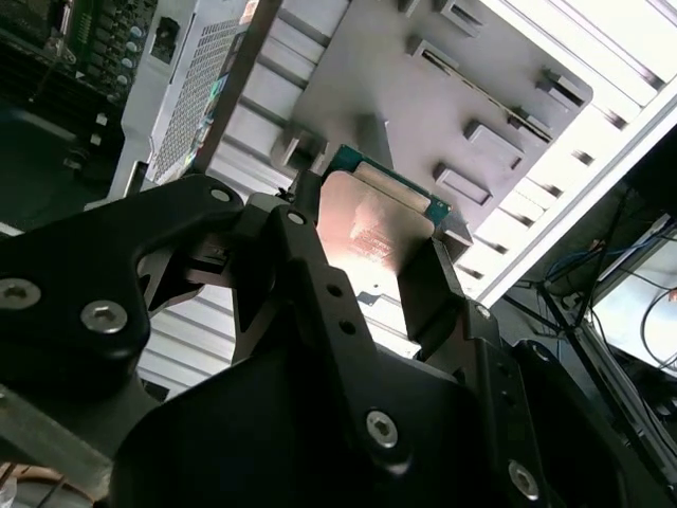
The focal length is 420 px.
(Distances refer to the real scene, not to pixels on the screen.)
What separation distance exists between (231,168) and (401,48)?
0.629 feet

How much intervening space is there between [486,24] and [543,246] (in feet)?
0.78

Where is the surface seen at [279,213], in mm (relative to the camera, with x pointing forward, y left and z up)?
(108, 15, 10)

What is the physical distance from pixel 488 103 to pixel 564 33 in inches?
3.03

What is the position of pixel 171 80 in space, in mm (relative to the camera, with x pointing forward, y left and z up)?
(208, 82, 85)

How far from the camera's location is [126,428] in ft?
0.20

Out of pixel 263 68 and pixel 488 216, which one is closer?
pixel 263 68

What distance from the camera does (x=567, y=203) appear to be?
421mm

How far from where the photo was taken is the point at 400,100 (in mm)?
367

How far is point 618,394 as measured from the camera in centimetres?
114.3

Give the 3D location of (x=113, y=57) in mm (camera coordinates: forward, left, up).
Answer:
(341, 183, 159)

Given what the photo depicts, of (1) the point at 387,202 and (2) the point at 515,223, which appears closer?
(1) the point at 387,202

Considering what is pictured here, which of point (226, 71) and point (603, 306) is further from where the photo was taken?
point (603, 306)

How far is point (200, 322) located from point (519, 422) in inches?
19.36

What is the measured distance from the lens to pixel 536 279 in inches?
58.28

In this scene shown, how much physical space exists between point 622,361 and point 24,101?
6.404 ft

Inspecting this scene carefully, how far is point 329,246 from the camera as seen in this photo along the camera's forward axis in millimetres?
149

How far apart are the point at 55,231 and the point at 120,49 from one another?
33.4 centimetres

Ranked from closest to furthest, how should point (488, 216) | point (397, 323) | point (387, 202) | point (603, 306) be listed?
1. point (387, 202)
2. point (488, 216)
3. point (397, 323)
4. point (603, 306)

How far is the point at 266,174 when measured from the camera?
16.29 inches

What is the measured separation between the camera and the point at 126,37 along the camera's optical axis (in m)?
0.33

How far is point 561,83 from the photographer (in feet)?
1.09

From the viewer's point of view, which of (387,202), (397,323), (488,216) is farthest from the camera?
(397,323)
